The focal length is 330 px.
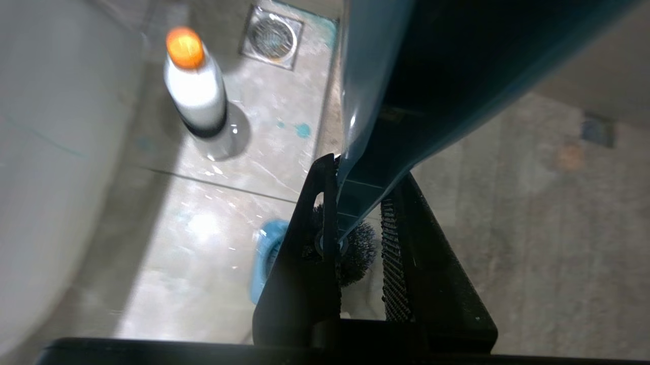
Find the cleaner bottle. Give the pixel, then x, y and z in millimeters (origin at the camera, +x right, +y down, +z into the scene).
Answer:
(195,91), at (-129, -90, 325)

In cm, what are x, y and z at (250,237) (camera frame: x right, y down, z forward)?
(-12.4, 9.2, 54.2)

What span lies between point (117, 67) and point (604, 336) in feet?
3.289

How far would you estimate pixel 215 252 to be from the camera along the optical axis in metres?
0.527

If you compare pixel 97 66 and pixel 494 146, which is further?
pixel 494 146

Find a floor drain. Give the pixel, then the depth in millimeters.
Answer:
(271, 37), 598 millimeters

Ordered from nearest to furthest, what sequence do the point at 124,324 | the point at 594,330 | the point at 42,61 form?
1. the point at 42,61
2. the point at 124,324
3. the point at 594,330

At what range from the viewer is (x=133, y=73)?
0.510 m

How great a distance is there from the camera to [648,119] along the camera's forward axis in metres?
0.720

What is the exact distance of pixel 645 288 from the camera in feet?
2.267

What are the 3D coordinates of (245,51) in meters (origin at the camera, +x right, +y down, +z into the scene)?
(-0.144, -0.233, 0.582)

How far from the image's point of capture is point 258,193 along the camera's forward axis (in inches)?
21.86

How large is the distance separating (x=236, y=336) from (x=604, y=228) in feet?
2.541

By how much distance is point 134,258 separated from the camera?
0.499m

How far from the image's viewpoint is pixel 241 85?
0.573m

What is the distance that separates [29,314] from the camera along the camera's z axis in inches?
16.74

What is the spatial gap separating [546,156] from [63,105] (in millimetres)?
831

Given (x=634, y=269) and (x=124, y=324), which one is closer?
(x=124, y=324)

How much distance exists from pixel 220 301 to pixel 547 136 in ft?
2.380
